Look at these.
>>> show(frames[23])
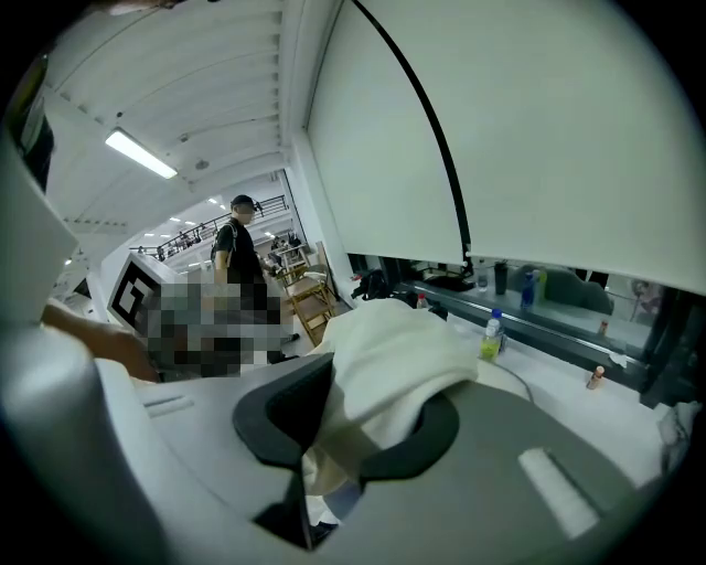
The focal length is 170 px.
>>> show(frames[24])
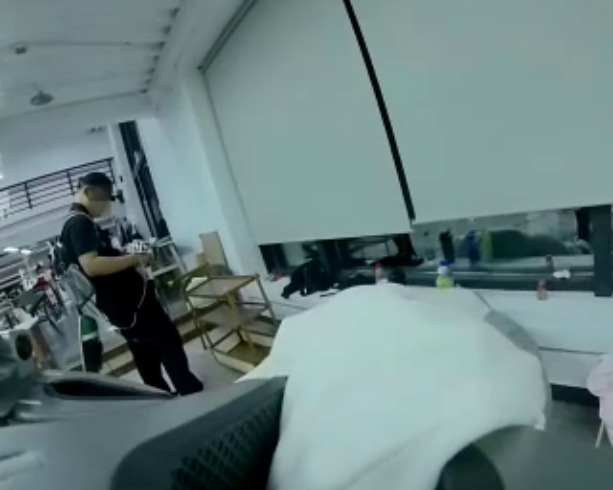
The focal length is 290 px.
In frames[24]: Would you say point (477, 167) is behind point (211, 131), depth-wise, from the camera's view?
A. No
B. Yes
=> A
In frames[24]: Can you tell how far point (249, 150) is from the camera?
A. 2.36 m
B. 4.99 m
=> A
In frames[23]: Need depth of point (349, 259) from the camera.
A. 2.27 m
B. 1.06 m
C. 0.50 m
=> A
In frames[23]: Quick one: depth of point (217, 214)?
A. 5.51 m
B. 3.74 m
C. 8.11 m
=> A
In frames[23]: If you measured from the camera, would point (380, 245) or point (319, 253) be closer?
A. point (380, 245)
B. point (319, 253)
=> A
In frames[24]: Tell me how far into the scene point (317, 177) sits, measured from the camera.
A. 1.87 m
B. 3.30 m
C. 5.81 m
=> A
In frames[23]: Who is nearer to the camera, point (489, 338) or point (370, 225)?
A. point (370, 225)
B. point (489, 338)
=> B
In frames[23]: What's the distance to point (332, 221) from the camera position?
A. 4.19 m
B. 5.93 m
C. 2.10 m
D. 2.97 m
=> C
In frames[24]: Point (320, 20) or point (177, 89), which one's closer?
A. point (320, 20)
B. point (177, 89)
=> A
